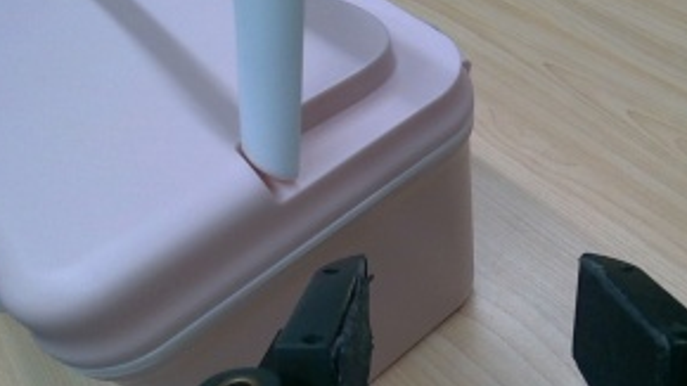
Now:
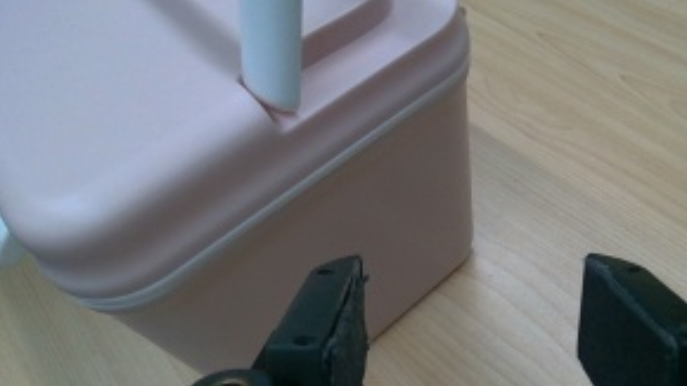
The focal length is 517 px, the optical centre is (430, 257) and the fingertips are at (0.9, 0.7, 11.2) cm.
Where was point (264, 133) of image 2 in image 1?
[261, 204]
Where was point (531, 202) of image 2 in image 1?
[533, 241]
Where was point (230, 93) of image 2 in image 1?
[228, 163]
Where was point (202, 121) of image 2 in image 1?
[199, 193]
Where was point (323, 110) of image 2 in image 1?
[322, 178]
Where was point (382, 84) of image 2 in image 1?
[383, 149]
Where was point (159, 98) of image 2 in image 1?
[157, 165]
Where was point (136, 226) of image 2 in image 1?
[132, 298]
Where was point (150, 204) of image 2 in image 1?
[146, 277]
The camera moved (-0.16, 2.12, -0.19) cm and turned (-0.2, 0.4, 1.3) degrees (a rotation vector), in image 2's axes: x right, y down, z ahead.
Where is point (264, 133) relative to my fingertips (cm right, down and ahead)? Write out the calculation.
In image 1: (261, 204)
Lens distortion: small
Corrected for the turn = (261, 204) rotated by (0.2, -0.4, -1.3) degrees = (256, 206)
Shift in y = 206 - 133 = 73 px
Pixels from centre = 206 - 257 = -51 px
Depth = (focal length * move down - pixels from centre * move ahead) / shift = (517 * 2.12 - (-51) * (-0.19)) / 73 = (1096.04 - 9.69) / 73 = 1086.35 / 73 = 14.9 cm
Right of the camera = (x - centre x) * depth / focal length = (264 - 430) * 14.9 / 517 = -4.8 cm
Down from the camera = (y - centre y) * depth / focal length = (133 - 257) * 14.9 / 517 = -3.6 cm
Offset = (right, down, depth) - fingertips = (-4.8, -3.6, 14.9) - (0.9, 0.7, 11.2) = (-5.7, -4.3, 3.7) cm
Would closing now pinch that exact spot? no
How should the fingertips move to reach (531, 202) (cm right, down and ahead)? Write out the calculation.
In image 1: (533, 241)
Lens distortion: small
Corrected for the turn = (533, 241) rotated by (0.2, -0.4, -1.3) degrees = (529, 237)
Shift in y = 237 - 202 = 35 px
Pixels from centre = 237 - 257 = -20 px
Depth = (focal length * move down - pixels from centre * move ahead) / shift = (517 * 2.12 - (-20) * (-0.19)) / 35 = (1096.04 - 3.8) / 35 = 1092.24 / 35 = 31.2 cm
Right of the camera = (x - centre x) * depth / focal length = (531 - 430) * 31.2 / 517 = 6.1 cm
Down from the camera = (y - centre y) * depth / focal length = (202 - 257) * 31.2 / 517 = -3.3 cm
Offset = (right, down, depth) - fingertips = (6.1, -3.3, 31.2) - (0.9, 0.7, 11.2) = (5.2, -4.0, 20.0) cm
Would closing now pinch that exact spot? no
